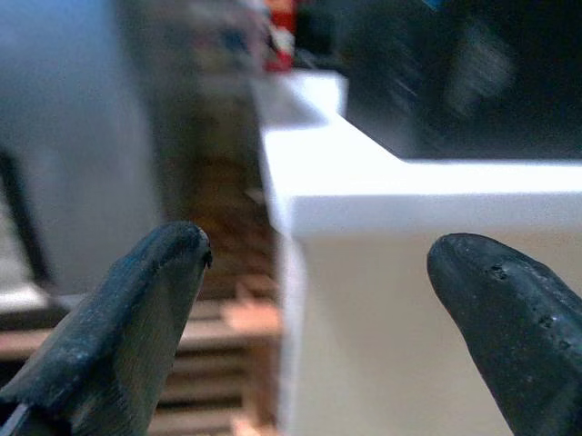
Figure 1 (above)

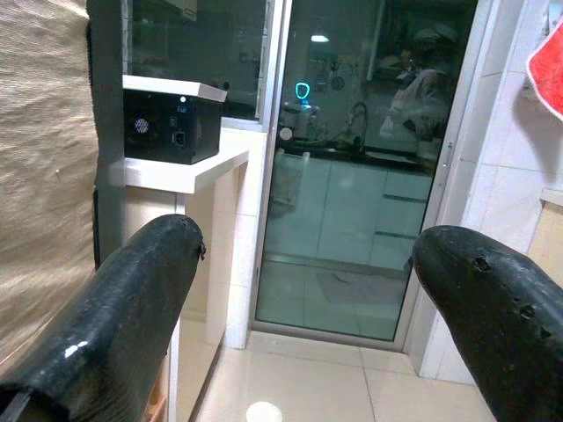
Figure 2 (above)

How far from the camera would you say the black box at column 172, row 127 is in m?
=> 0.716
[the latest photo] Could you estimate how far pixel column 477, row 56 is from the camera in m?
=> 1.094
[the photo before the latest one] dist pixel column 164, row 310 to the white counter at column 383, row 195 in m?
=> 0.199
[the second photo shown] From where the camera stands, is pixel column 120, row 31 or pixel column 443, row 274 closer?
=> pixel column 443, row 274
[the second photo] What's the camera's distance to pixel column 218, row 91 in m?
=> 0.800
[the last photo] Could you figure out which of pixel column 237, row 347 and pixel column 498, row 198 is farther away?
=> pixel column 237, row 347
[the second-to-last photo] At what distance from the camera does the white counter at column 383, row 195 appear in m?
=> 0.250
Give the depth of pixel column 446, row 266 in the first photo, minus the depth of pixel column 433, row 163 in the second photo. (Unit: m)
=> -1.130
